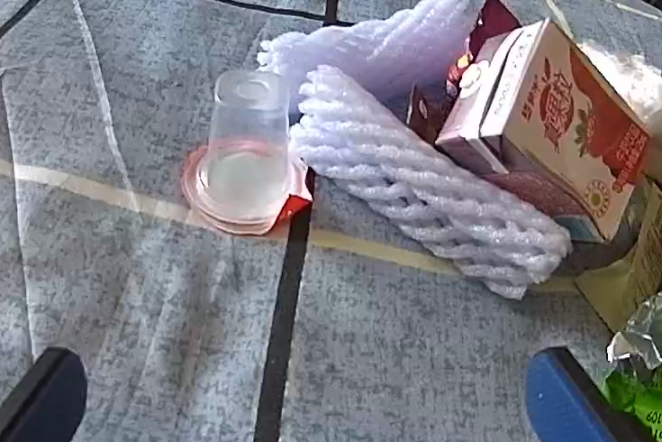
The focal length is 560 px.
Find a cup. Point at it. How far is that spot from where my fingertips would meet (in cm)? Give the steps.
Where the fingertips would meet: at (302, 337), depth ≈ 13.1 cm
Cup: at (243, 182), depth ≈ 19.8 cm
Ahead = object depth - fingertip depth = 19.8 - 13.1 = 6.7 cm
Right of the fingertips ≈ -2.1 cm
Down from the fingertips ≈ -3.8 cm
Total distance = √(ahead² + right² + down²) = √(6.7² + (-2.1)² + (-3.8)²) = 8.0 cm
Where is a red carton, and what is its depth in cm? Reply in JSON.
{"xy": [538, 122], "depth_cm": 16.7}
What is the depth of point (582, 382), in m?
0.090
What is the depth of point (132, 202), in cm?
18.8
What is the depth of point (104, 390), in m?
0.139
